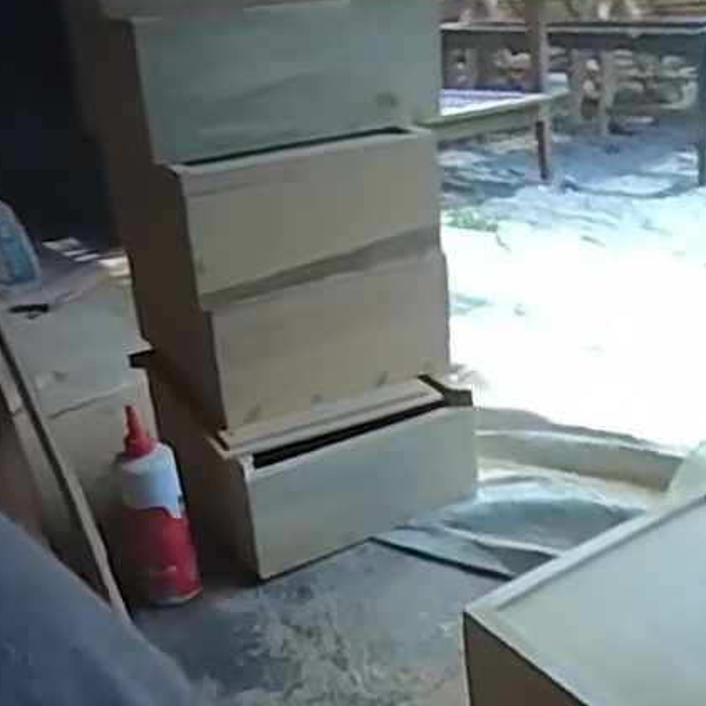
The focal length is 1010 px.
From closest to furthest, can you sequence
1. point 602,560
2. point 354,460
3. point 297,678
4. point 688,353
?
point 602,560 → point 297,678 → point 354,460 → point 688,353

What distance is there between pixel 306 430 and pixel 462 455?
0.193 meters

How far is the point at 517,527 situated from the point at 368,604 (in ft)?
0.676

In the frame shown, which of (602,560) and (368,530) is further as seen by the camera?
(368,530)

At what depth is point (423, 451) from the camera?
116.1 centimetres

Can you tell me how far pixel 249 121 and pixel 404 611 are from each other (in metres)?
0.562

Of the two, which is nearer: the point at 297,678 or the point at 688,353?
the point at 297,678

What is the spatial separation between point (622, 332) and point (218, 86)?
1007 mm

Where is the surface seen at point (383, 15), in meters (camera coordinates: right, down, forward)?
(0.034, -0.378, 1.142)

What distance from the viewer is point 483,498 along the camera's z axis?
4.124 ft

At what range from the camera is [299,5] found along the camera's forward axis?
1101mm

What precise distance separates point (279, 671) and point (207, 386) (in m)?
0.659

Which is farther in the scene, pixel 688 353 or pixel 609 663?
pixel 688 353

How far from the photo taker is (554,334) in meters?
1.835

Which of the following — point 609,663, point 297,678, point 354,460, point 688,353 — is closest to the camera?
point 609,663

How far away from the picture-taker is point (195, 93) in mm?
1100

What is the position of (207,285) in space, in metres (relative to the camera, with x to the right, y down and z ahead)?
(-0.158, -0.073, 1.098)

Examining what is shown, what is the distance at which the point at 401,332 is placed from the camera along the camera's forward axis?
4.006 feet

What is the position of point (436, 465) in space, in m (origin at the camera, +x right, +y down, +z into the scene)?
(0.098, 0.131, 1.182)

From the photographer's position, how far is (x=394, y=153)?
116.4 centimetres

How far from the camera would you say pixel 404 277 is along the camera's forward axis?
1.175 meters

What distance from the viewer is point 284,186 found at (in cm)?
119.0

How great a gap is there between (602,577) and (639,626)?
6.0 cm
